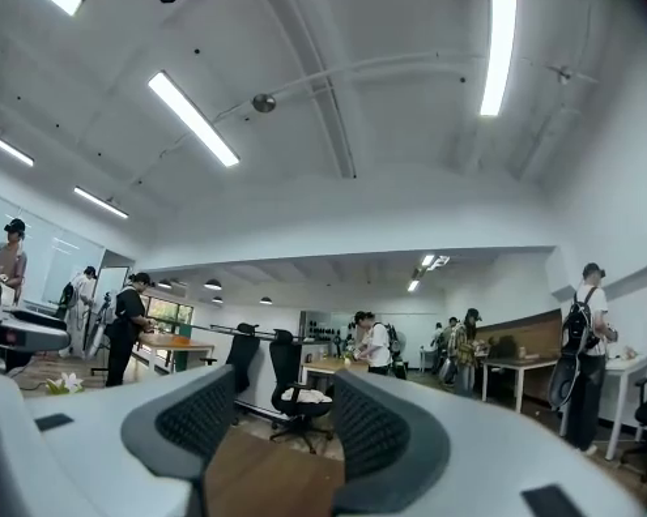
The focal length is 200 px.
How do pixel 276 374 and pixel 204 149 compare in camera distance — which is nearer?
pixel 276 374

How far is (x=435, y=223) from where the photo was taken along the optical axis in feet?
7.807

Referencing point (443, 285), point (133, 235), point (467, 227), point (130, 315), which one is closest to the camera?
point (130, 315)

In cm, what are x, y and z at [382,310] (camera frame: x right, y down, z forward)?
(164.8, 140.0, 534.2)

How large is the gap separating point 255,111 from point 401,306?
17.623 ft

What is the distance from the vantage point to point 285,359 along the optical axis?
1.899 meters

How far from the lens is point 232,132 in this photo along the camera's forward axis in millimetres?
2312

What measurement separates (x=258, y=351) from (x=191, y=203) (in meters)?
3.644

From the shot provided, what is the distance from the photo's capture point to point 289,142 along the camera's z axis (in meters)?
2.528

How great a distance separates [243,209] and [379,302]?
4226 millimetres

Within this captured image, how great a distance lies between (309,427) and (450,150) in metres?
3.858

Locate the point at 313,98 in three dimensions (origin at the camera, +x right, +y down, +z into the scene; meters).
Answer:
(-0.045, -1.728, 1.822)

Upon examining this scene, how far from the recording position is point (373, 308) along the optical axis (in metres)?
5.394

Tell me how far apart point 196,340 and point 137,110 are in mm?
3644

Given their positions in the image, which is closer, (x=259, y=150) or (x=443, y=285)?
(x=259, y=150)

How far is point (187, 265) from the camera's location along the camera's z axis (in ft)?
11.060

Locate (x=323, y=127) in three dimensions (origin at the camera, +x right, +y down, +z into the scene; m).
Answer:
(0.049, -1.581, 2.167)

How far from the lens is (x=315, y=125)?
2.279 meters

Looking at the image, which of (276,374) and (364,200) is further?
(364,200)

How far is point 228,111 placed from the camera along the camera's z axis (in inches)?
59.17

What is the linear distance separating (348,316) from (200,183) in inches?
188.06

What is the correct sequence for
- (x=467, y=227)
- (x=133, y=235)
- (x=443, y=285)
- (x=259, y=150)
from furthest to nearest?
(x=443, y=285) → (x=133, y=235) → (x=259, y=150) → (x=467, y=227)

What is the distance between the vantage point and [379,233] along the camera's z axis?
2535 mm
